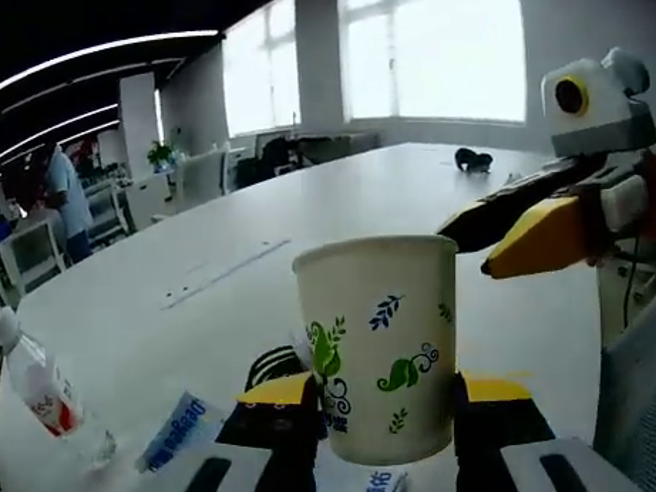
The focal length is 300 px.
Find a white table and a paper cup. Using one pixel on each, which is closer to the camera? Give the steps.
White table: pixel (318, 219), depth ≈ 70.1 cm
Paper cup: pixel (376, 341), depth ≈ 9.2 cm
Comparison: 9.2 < 70.1
Answer: paper cup
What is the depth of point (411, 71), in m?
2.288
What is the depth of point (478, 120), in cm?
214.7
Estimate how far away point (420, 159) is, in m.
1.341
